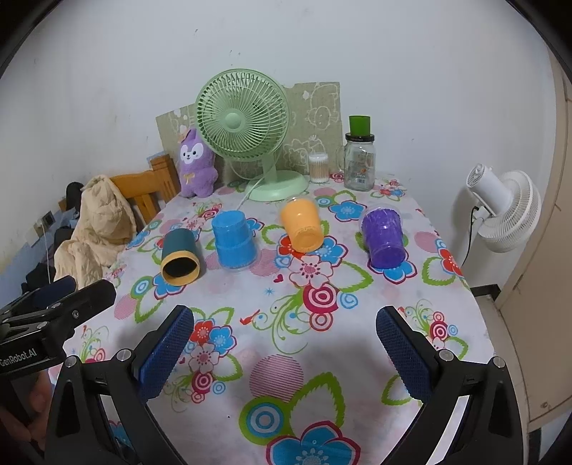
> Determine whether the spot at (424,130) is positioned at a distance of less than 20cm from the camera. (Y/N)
N.
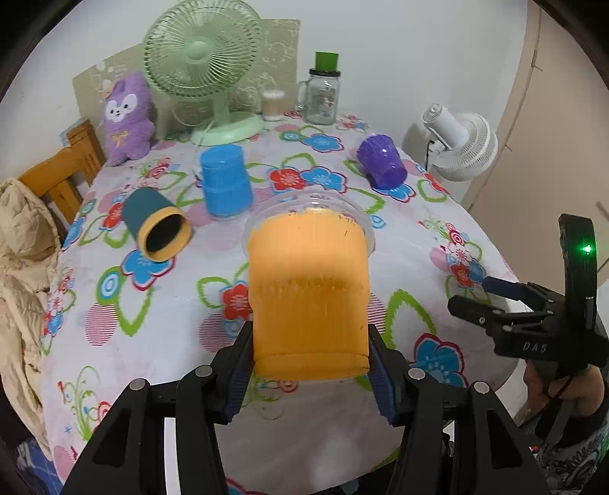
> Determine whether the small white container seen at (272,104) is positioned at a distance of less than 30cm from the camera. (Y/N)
N.
